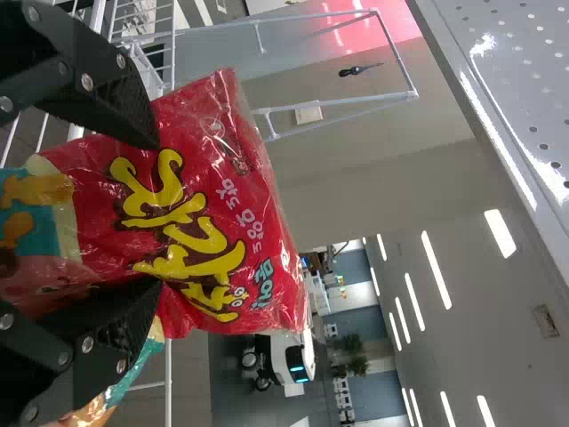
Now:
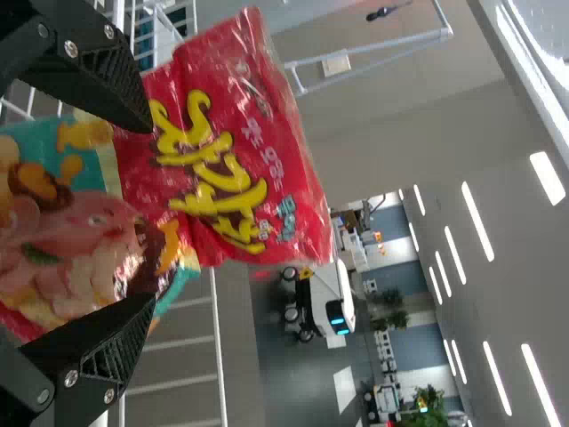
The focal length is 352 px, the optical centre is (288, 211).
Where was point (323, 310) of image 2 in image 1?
[282, 356]
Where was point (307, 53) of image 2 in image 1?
[280, 102]
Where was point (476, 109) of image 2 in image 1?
[438, 166]
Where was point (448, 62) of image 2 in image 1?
[413, 121]
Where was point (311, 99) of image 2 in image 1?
[282, 144]
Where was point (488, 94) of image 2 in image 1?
[449, 153]
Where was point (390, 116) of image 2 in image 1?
[358, 166]
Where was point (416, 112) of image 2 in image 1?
[383, 165]
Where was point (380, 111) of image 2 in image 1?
[349, 161]
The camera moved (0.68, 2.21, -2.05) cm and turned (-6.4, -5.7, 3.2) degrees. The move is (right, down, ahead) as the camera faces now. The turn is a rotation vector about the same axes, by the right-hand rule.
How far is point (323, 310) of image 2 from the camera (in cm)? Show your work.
Match in image 1: (282, 356)
Lens distortion: small
Corrected for the turn = (282, 356) rotated by (6.4, 5.7, -3.2) degrees = (323, 312)
Disparity in y = 312 - 310 = 2 px, too small to triangulate
Estimated depth ≈ 364.1 cm
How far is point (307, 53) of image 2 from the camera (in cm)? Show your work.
Match in image 1: (280, 102)
Lens distortion: small
Corrected for the turn = (280, 102) rotated by (6.4, 5.7, -3.2) degrees = (308, 57)
Disparity in y = 57 - 53 = 4 px, too small to triangulate
Estimated depth ≈ 164.9 cm
